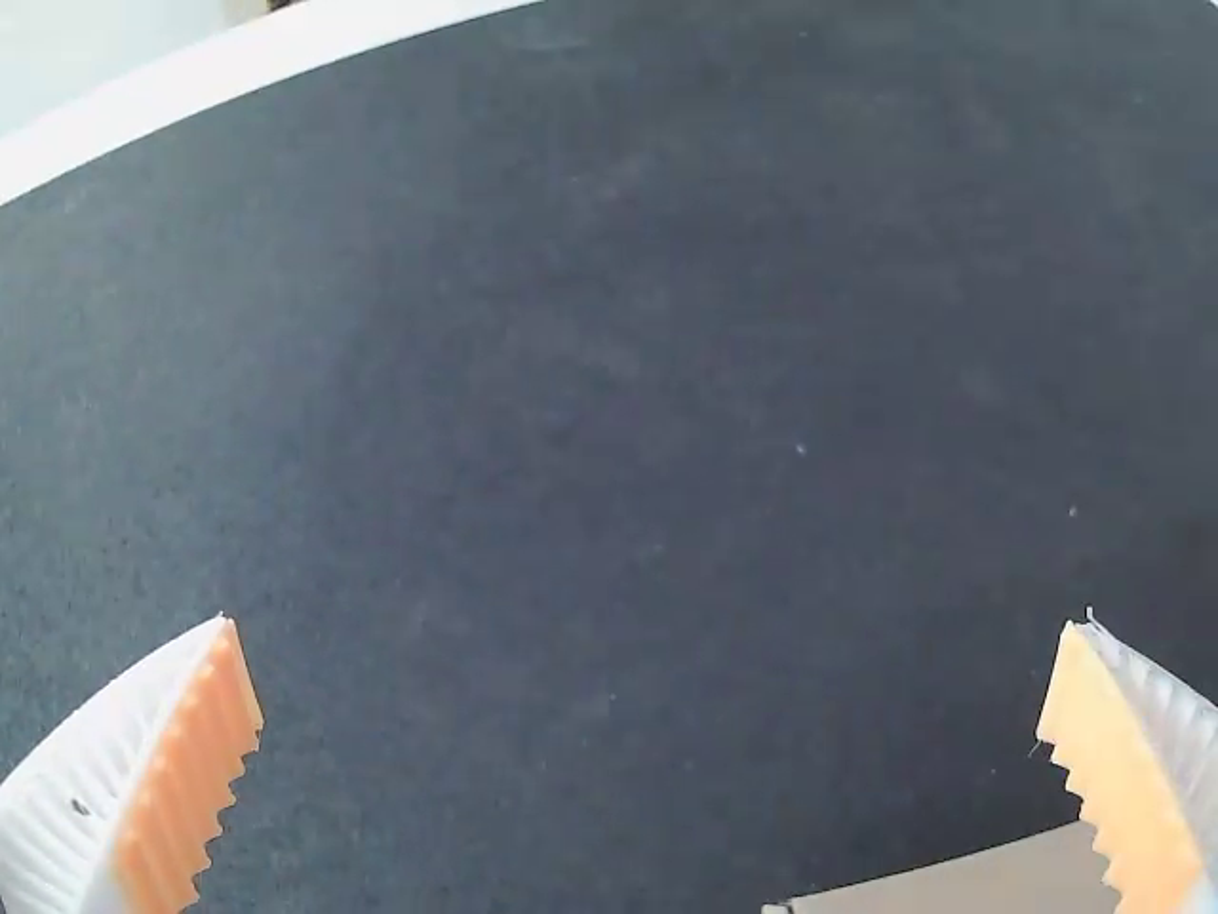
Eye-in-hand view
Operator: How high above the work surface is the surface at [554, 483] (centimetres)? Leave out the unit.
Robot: 0.0
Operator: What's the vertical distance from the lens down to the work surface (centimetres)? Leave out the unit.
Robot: 36.0
